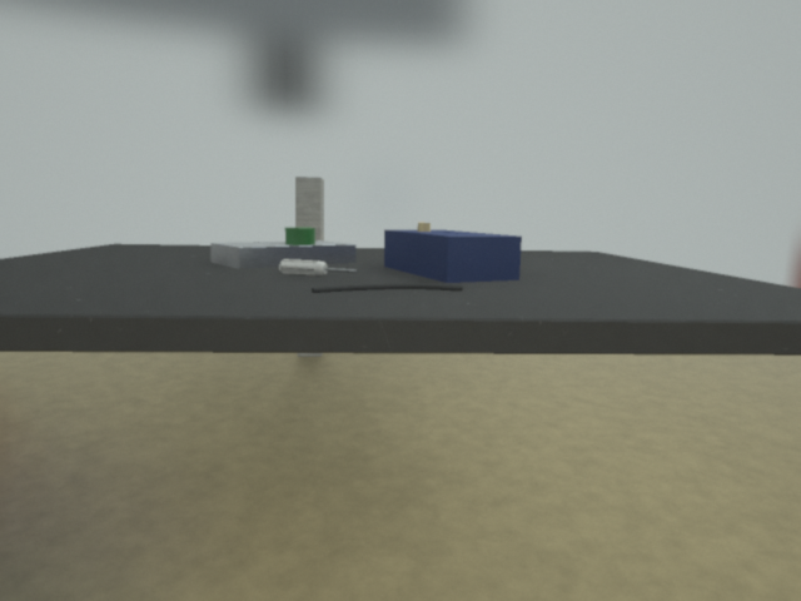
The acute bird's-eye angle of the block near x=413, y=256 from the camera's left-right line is 66 deg.
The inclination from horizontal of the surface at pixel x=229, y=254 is 90 deg.
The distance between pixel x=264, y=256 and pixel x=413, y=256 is 22 cm.
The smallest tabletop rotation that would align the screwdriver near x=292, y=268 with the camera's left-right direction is 20 deg.
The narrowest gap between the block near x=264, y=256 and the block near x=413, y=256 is 7 cm.
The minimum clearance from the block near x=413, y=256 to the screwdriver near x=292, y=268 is 9 cm.
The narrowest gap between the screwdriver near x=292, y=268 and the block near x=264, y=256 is 8 cm.
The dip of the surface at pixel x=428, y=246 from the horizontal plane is 90 deg.
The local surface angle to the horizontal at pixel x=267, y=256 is 90 deg.
